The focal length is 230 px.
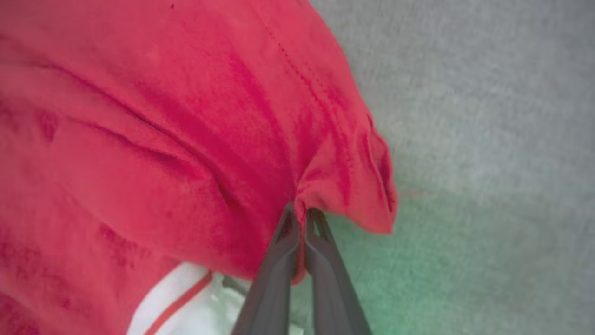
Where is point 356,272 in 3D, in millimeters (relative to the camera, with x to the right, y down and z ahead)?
(26, 46, 99)

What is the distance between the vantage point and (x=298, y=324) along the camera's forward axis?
0.330 ft

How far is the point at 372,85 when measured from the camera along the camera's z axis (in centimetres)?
9.9

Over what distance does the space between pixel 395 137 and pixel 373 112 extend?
1.4 cm

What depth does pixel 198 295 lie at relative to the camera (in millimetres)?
90

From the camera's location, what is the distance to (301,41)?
91 mm

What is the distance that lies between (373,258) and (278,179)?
5.3 centimetres

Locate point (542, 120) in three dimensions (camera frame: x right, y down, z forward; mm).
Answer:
(104, -20, 93)

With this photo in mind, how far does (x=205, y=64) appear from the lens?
98 millimetres

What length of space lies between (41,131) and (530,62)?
0.231 m

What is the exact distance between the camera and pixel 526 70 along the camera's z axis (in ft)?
0.309

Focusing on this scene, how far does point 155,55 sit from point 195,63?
0.065 ft

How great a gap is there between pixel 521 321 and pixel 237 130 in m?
0.148

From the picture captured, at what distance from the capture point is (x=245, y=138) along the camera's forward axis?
0.097m

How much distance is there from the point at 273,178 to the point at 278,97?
33mm

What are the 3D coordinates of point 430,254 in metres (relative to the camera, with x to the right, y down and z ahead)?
(0.056, 0.037, 0.096)

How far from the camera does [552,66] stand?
93mm

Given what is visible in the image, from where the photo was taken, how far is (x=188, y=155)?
0.319 ft
